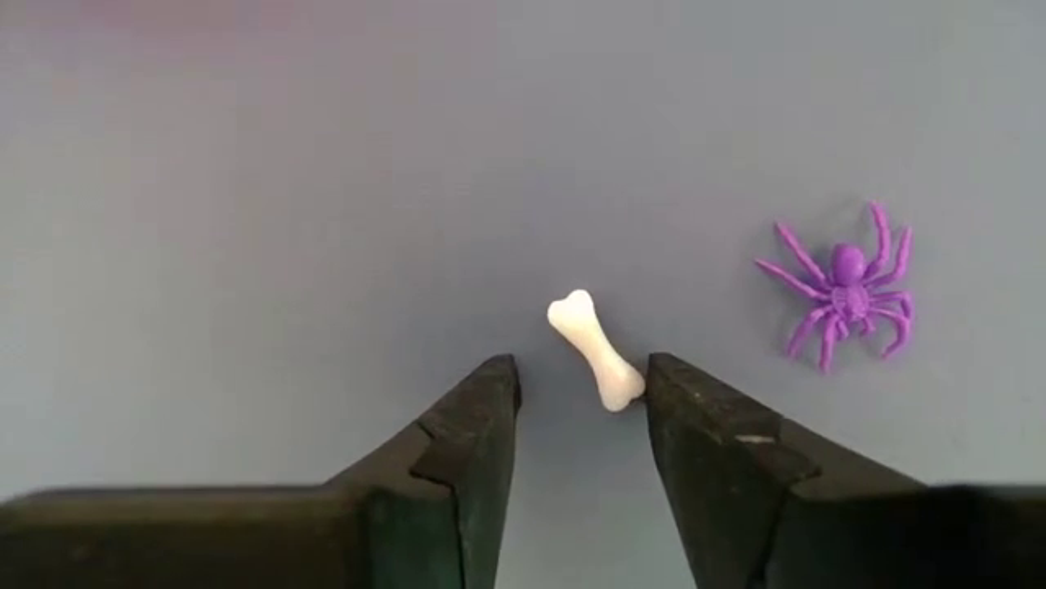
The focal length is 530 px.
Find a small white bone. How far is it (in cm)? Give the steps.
Location: (572, 311)
Edges: (563, 299), (629, 401)
Apparent size = sqrt((629 - 563)**2 + (401 - 299)**2) = 121 px
Physical size ~ 2.5 cm
Distance = focal length * physical size / apparent size = 530 * 2.5 / 121 = 11.0 cm
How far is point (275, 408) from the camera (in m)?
0.114
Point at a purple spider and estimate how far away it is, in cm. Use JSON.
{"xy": [844, 295], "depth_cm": 10.7}
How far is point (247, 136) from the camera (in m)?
0.110
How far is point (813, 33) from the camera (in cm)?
10.4
